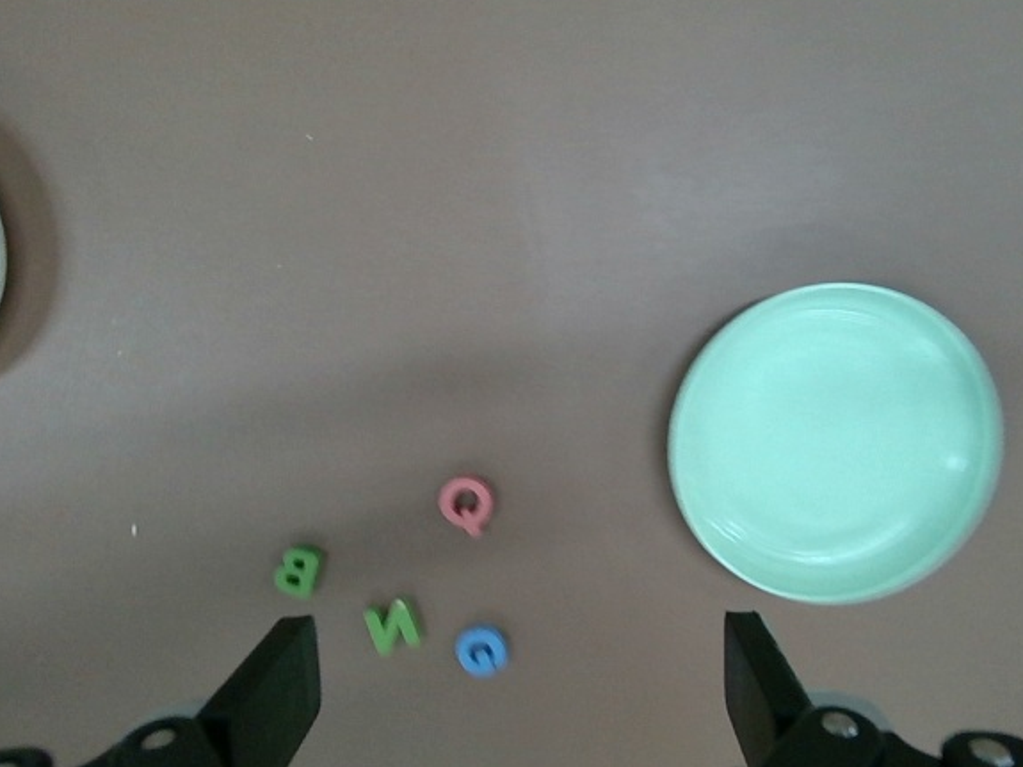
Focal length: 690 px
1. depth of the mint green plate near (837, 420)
I'd say 0.444 m.
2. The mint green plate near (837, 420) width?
About 0.206 m across.
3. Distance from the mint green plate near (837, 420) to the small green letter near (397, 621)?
Somewhere around 0.318 m.
